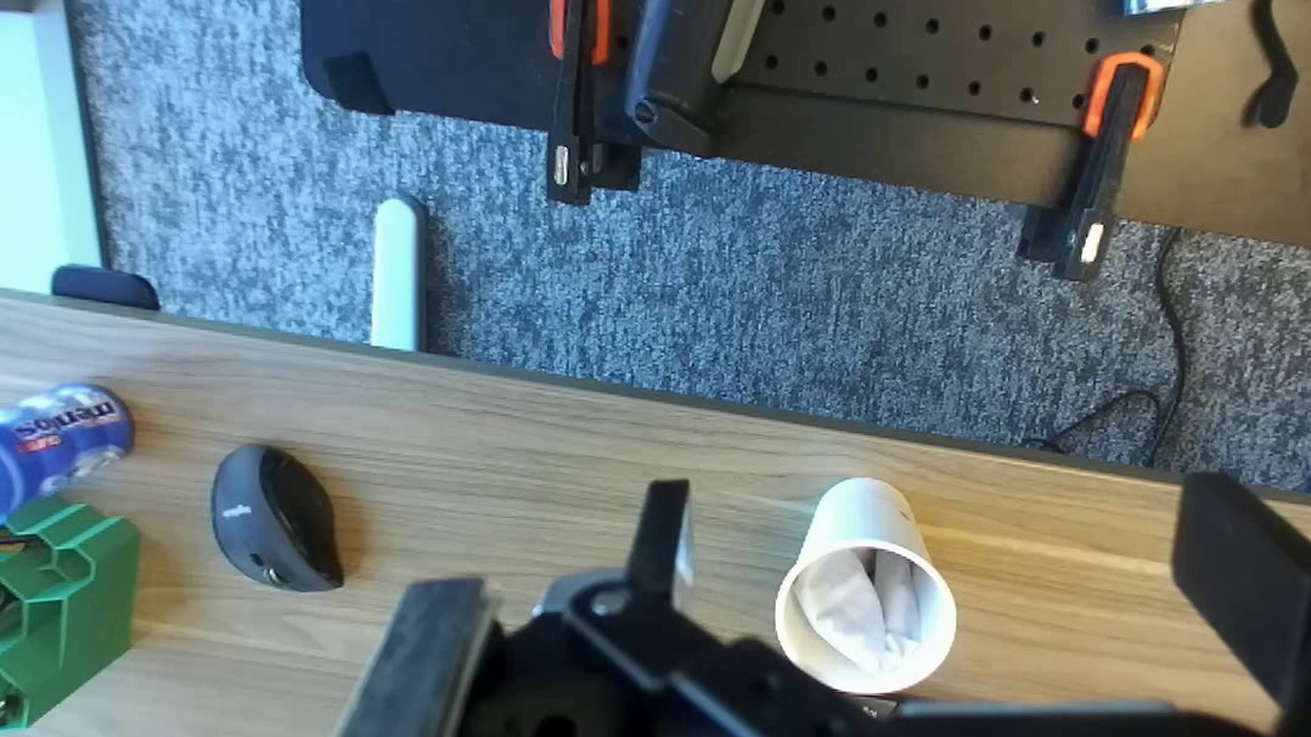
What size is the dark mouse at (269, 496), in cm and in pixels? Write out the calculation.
Real size ≈ 9.2 cm
Endpoints: (262, 445), (283, 588)
Size in pixels = √((283 − 262)² + (588 − 445)²) = 145 px
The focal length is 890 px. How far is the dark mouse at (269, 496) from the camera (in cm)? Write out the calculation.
Depth = focal length × real size ÷ size in pixels = 890 × 9.2 ÷ 145 = 56.5 cm
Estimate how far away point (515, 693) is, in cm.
10.8
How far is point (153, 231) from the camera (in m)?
1.333
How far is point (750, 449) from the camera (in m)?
0.537
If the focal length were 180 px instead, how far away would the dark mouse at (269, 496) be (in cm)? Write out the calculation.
Depth = focal length × real size ÷ size in pixels = 180 × 9.2 ÷ 145 = 11.4 cm
